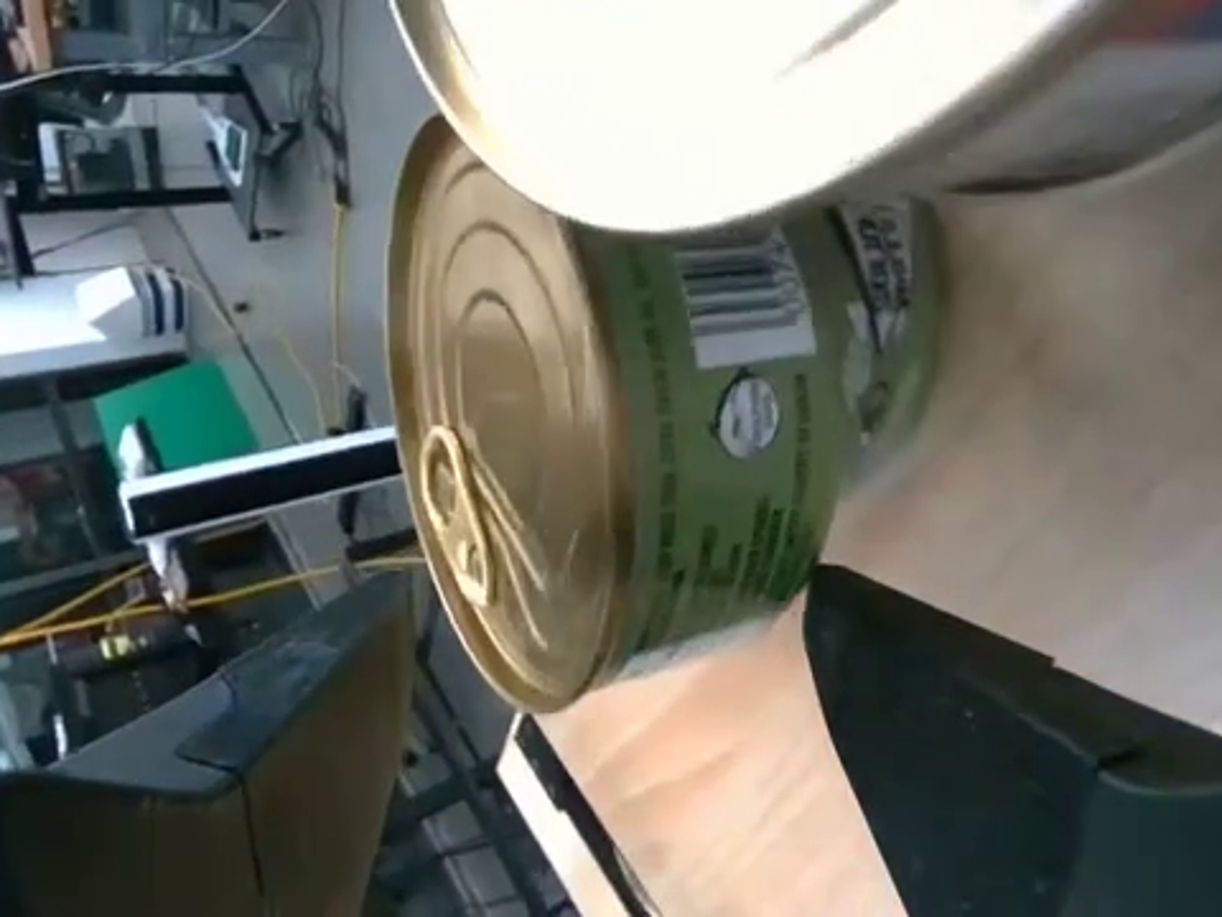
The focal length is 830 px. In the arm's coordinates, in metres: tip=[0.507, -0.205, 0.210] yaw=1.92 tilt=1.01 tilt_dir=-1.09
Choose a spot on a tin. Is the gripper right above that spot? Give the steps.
Tin: at (619, 393)
Going straight down, the gripper lands at: (622, 599)
Offset right in the image ≈ 0.001 m
Offset up in the image ≈ 0.031 m
Image right, in the arm's axes = (cos(yaw), sin(yaw)) = (cos(1.92), sin(1.92)) = (-0.342, 0.940)
Image up, in the arm's axes = (-sin(yaw), cos(yaw)) = (-0.940, -0.342)
Move = offset right × image right + offset up × image up = 0.001 × (-0.342, 0.940) + 0.031 × (-0.940, -0.342) = (-0.029, -0.010) m
Goal = tip + move = (0.507, -0.205) + (-0.029, -0.010) = (0.478, -0.215) m
Length of the move = √((-0.029)² + (-0.010)²) = 0.031 m
Lined up (within 0.02 m)? 0.031 ≥ 0.02, so no
